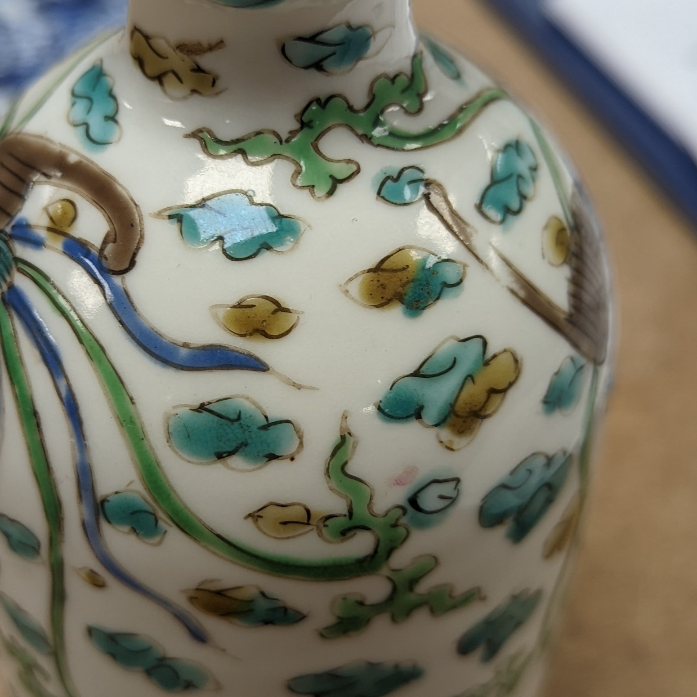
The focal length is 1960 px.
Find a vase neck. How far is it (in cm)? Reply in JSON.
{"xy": [274, 28], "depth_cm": 22.3}
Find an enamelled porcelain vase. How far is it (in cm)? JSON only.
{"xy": [266, 356], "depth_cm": 21.7}
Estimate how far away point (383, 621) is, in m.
0.228
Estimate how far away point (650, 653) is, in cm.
30.5
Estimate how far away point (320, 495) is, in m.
0.217
